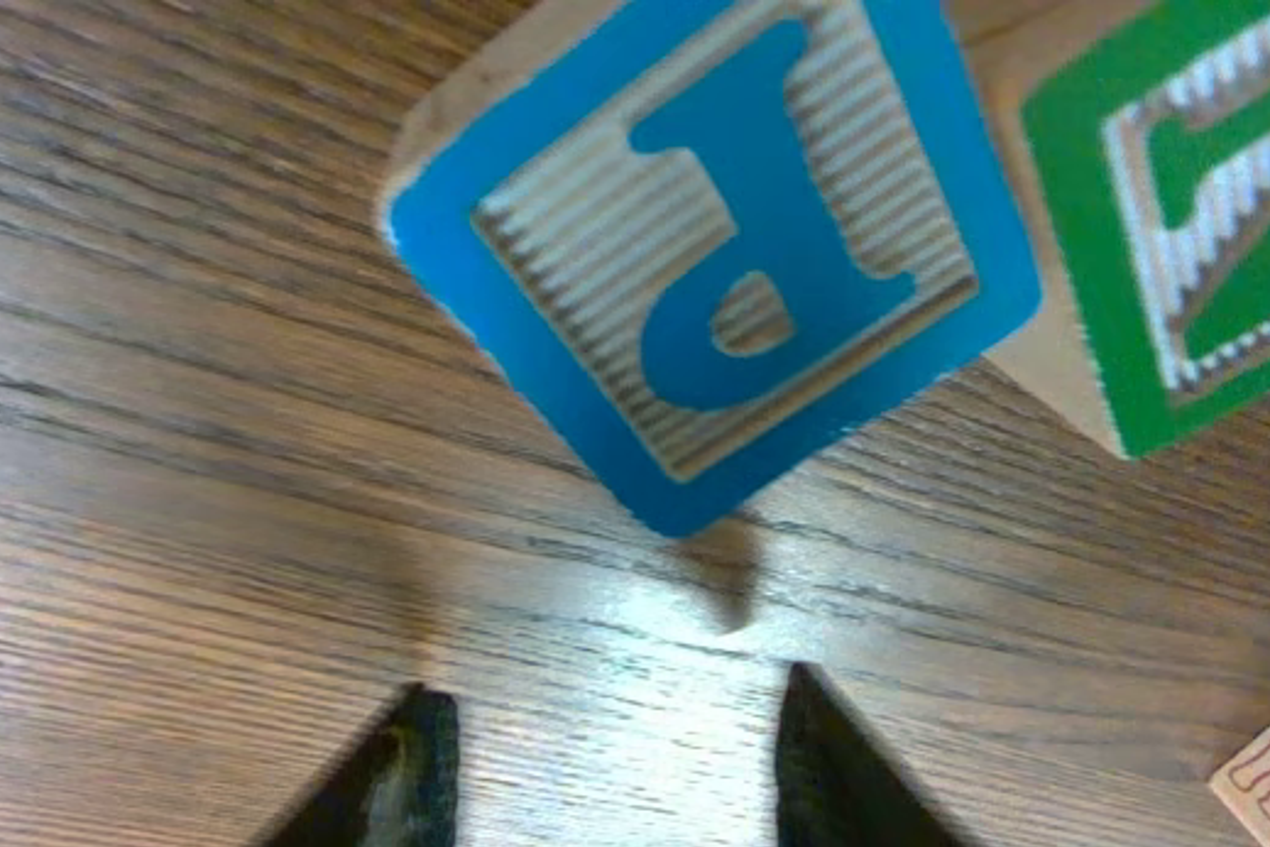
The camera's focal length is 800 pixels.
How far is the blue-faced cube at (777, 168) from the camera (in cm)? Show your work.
Actual span ≈ 3.0 cm
Endpoints: (487, 350), (960, 54)
Apparent span = √((960 − 487)² + (350 − 54)²) = 558 px
Depth = focal length × actual span / apparent span = 800 × 3.0 / 558 = 4.3 cm
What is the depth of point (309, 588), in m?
0.091
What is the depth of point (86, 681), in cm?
9.4
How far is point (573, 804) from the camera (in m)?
0.118
